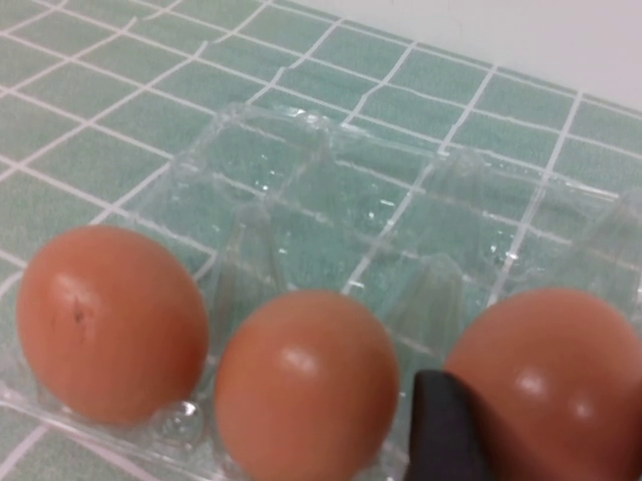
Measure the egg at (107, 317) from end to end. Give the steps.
Physical size ≈ 5.1 cm
Edge pixels: (63, 234), (157, 409)
Size in the image = √((157 − 63)² + (409 − 234)²) = 199 px
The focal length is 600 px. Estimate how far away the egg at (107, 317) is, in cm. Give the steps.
Depth = focal length × physical size / size in the image = 600 × 5.1 / 199 = 15.4 cm
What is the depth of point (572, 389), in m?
0.104
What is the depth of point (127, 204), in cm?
23.9
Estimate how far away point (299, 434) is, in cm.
13.4
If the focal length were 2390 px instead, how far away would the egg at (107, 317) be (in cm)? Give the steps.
Depth = focal length × physical size / size in the image = 2390 × 5.1 / 199 = 61.3 cm
